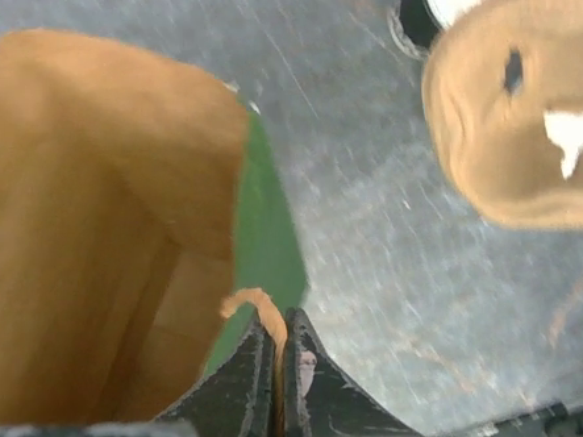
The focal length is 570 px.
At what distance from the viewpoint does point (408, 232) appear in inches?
20.49

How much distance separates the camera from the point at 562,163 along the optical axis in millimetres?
248

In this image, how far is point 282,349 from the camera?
113 mm

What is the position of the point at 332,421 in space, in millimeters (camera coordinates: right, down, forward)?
(6, 28, 77)

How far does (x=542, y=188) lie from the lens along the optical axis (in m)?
0.25

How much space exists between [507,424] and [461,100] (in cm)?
43.0

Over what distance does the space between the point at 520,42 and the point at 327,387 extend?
0.18m

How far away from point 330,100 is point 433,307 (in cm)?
21.1

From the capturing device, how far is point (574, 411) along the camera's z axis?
0.56 metres

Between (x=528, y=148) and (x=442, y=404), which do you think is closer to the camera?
(x=528, y=148)

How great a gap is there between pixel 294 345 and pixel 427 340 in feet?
1.45

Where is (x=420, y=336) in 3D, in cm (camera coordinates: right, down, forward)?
(12.0, 11.0, 52.6)

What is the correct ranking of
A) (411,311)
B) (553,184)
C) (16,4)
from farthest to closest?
(411,311) → (16,4) → (553,184)

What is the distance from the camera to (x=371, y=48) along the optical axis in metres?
0.51

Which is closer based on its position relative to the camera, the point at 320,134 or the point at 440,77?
the point at 440,77

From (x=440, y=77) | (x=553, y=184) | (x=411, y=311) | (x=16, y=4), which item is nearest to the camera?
(x=440, y=77)

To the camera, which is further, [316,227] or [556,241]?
[556,241]

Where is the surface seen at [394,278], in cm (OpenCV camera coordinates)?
(9.3, 5.5, 51.9)

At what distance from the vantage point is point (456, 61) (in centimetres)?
21.9

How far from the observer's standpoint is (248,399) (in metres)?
0.09

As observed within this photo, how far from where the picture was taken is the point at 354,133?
0.51 m

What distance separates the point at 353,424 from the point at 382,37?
1.565 feet

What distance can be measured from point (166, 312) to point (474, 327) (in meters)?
0.29
